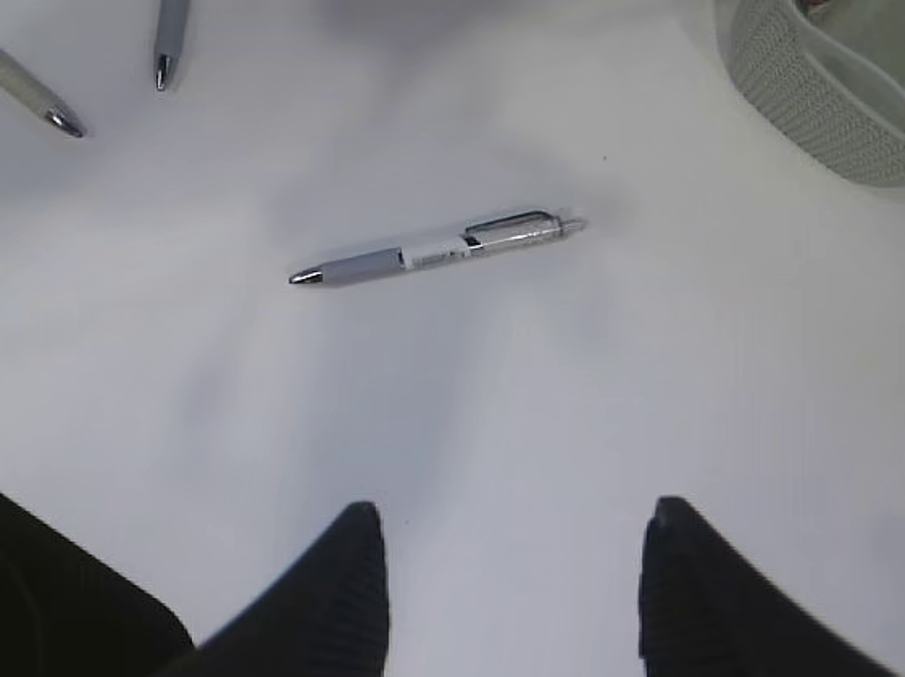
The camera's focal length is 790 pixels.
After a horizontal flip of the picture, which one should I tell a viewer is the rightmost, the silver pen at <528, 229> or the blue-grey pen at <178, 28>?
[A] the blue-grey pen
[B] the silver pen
[A] the blue-grey pen
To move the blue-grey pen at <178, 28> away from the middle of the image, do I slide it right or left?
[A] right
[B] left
[B] left
